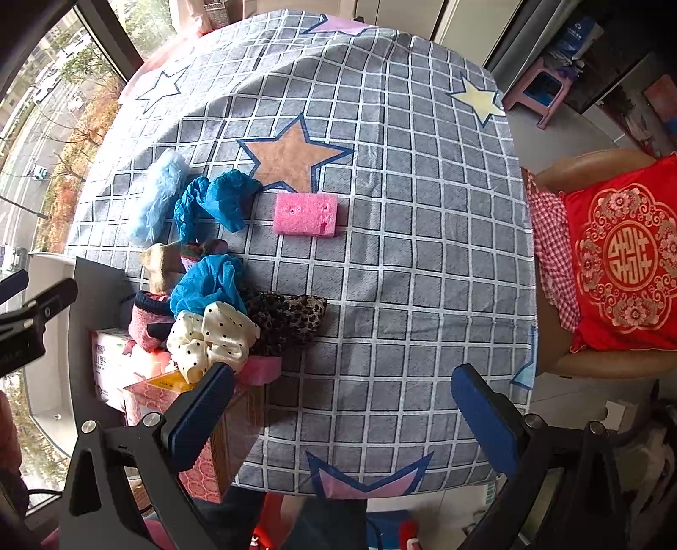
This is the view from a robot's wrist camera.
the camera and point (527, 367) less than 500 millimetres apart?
Yep.
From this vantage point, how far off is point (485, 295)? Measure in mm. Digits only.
292
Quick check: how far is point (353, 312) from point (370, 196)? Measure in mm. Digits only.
140
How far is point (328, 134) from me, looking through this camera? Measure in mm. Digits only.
307
